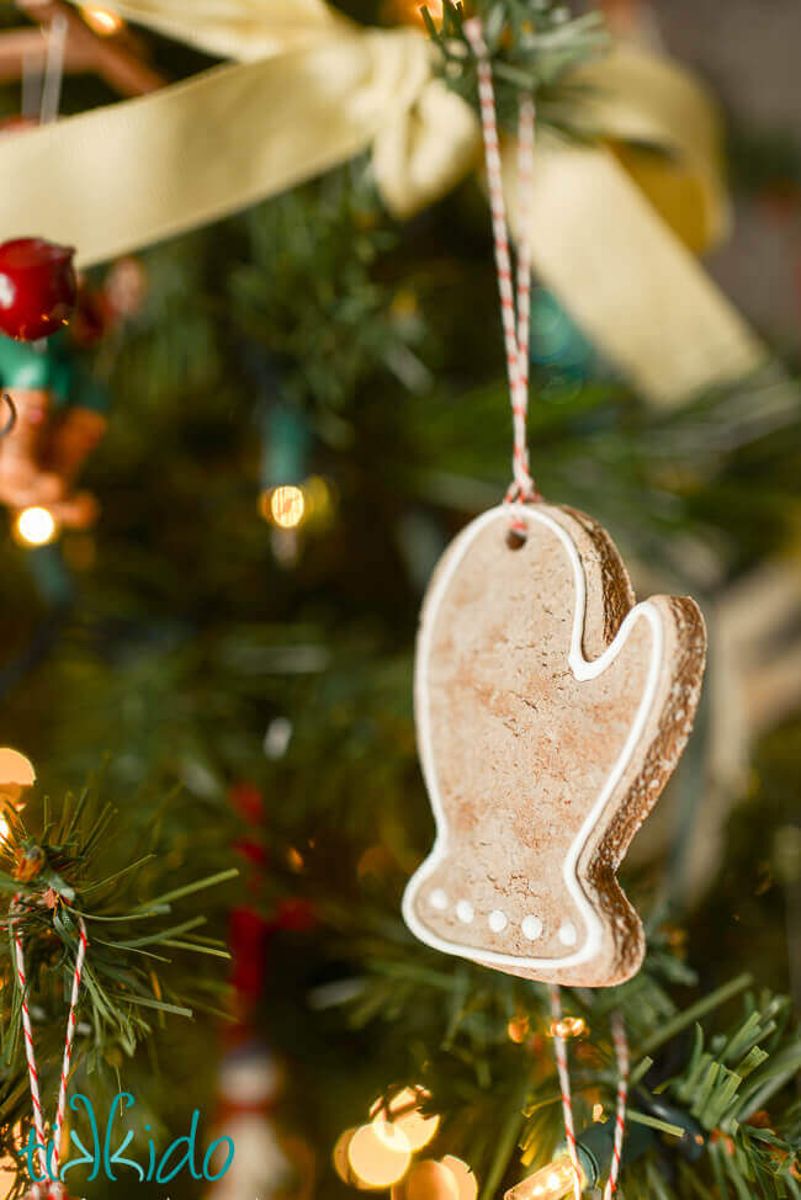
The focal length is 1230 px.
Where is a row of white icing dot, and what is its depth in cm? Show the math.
Position in the image: (502, 919)
Edges: (429, 898), (577, 938)
Apparent span = √((577 - 429)² + (938 - 898)²) = 153 px
Actual span ≈ 2.4 cm
Distance = focal length × actual span / apparent span = 1230 × 2.4 / 153 = 19.3 cm
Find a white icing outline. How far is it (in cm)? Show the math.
Position in the image: (579, 674)
Edges: (502, 966), (550, 519)
Apparent span = √((550 - 502)² + (966 - 519)²) = 450 px
Actual span ≈ 7.0 cm
Distance = focal length × actual span / apparent span = 1230 × 7.0 / 450 = 19.1 cm
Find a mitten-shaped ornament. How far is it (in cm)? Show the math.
Position in the image: (544, 744)
Edges: (529, 977), (558, 508)
Apparent span = √((558 - 529)² + (977 - 508)²) = 470 px
Actual span ≈ 7.4 cm
Distance = focal length × actual span / apparent span = 1230 × 7.4 / 470 = 19.4 cm
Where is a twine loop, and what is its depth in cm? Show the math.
Position in the image: (500, 239)
Edges: (475, 17), (523, 527)
Apparent span = √((523 - 475)² + (527 - 17)²) = 512 px
Actual span ≈ 9.0 cm
Distance = focal length × actual span / apparent span = 1230 × 9.0 / 512 = 21.6 cm
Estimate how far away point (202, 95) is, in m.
0.222
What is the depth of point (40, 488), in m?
0.254
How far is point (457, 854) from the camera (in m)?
0.203
